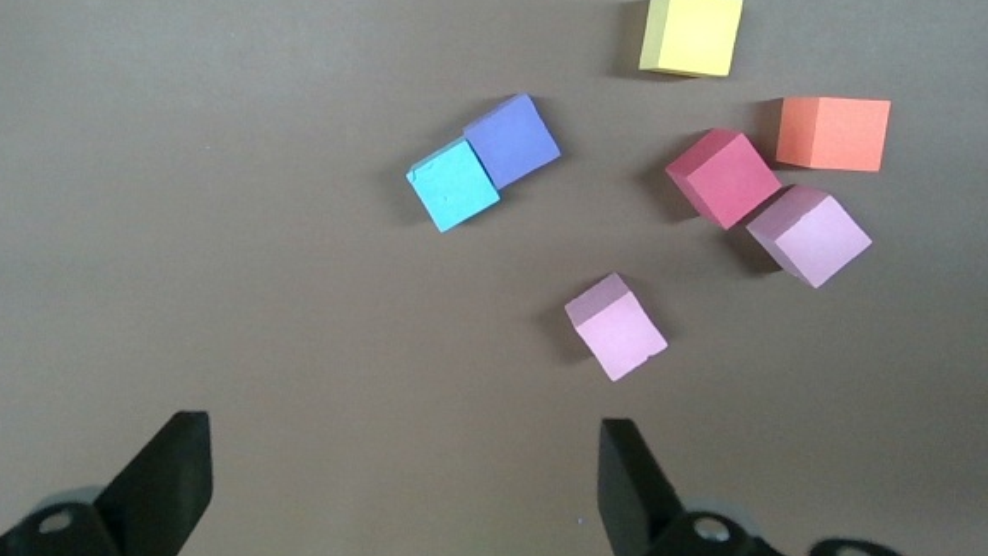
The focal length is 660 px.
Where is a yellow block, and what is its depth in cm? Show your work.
Location: (690, 34)
Edges: (647, 28), (734, 39)
Size in the image = sqrt((734 - 647)**2 + (39 - 28)**2) = 88 px
True size ~ 7.0 cm
Distance = focal length * true size / size in the image = 660 * 7.0 / 88 = 52.5 cm
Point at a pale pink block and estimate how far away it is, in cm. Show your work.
Location: (807, 231)
Edges: (779, 261), (841, 206)
Size in the image = sqrt((841 - 779)**2 + (261 - 206)**2) = 83 px
True size ~ 6.9 cm
Distance = focal length * true size / size in the image = 660 * 6.9 / 83 = 54.9 cm
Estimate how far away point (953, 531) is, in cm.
67.5
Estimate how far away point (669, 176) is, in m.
0.620
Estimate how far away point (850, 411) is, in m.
0.656
